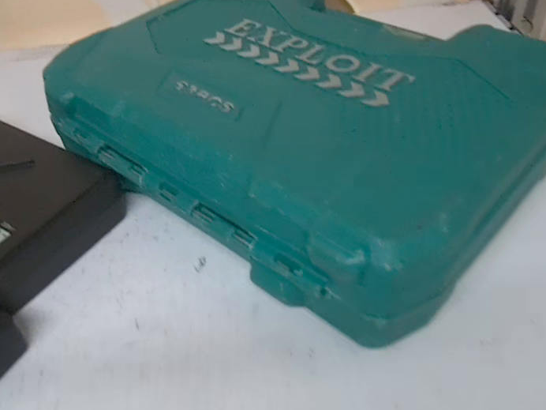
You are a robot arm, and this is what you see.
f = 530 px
Need depth of the spot at (259, 171) from the camera. Measure in m. Reply in plain English.
Depth: 0.22 meters.
Tell me the distance from the viewpoint to the green tool case located at (316, 134). Measure in m. Reply in plain English.
0.24 meters.
For this image, determine the depth of the spot at (424, 327). Measure in m. Reply in plain English.
Roughly 0.22 meters.
If I'm looking through this camera, how far away is the spot at (411, 128) (m)? Reply in plain English.
I'd estimate 0.24 meters.
Quick one: the spot at (177, 361) or the spot at (469, 103), which is farther out from the camera? Reply in plain English.
The spot at (469, 103) lies farther out.
